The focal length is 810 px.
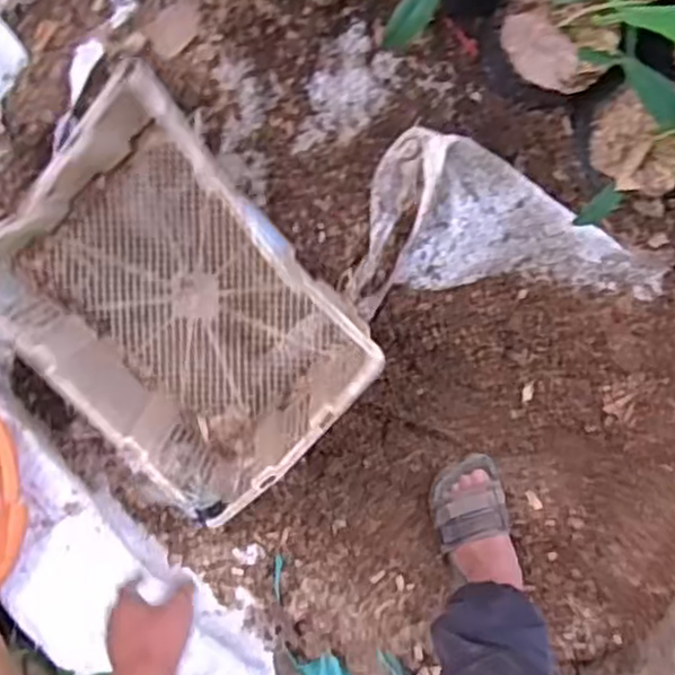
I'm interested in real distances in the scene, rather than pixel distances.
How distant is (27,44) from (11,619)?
0.78 m

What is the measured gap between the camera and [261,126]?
3.871 feet

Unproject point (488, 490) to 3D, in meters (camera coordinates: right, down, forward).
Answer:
(0.232, 0.235, 1.226)

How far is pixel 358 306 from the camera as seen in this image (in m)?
1.16

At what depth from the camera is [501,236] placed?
3.844 ft

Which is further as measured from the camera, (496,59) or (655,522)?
(655,522)

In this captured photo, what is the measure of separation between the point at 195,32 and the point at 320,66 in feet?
0.59

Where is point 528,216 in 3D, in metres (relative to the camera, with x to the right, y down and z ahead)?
(0.275, -0.173, 1.153)

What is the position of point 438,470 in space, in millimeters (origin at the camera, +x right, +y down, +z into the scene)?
(158, 207, 1244)

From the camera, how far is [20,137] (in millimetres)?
1127

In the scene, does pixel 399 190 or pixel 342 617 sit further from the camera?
pixel 342 617

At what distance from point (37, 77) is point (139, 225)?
0.781 ft

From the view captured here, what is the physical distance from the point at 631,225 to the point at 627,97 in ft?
0.62

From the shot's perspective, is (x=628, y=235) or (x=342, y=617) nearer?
(x=628, y=235)

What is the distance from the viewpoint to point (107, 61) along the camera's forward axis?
1139 mm

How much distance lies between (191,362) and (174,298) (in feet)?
0.33

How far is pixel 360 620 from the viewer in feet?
4.24

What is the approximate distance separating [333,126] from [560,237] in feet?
1.21

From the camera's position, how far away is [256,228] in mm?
1016

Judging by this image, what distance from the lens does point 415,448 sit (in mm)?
1239

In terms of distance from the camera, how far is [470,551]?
1219 millimetres
